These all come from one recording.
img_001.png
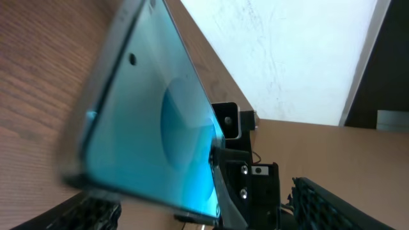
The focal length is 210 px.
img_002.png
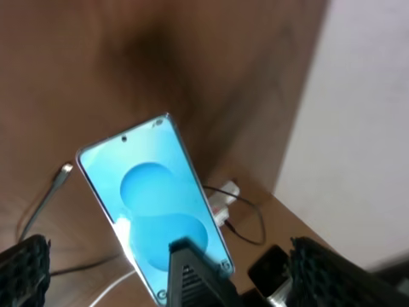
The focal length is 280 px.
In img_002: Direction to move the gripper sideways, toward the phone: left.
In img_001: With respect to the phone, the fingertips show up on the right side of the frame.
